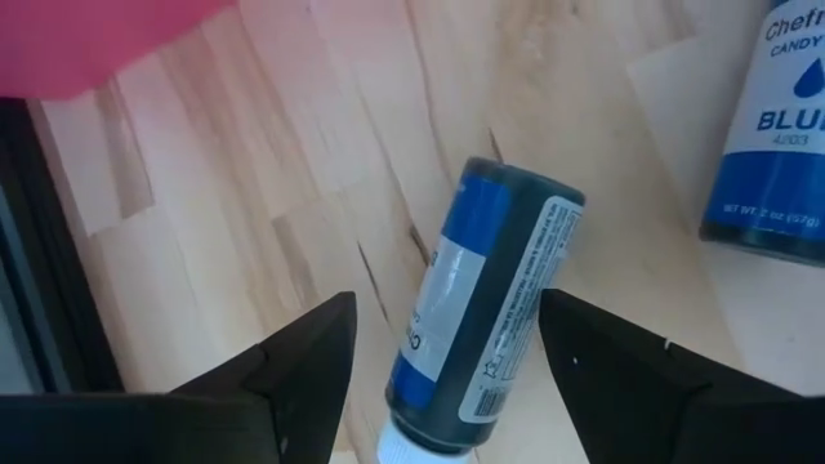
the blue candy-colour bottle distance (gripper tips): 1 centimeter.
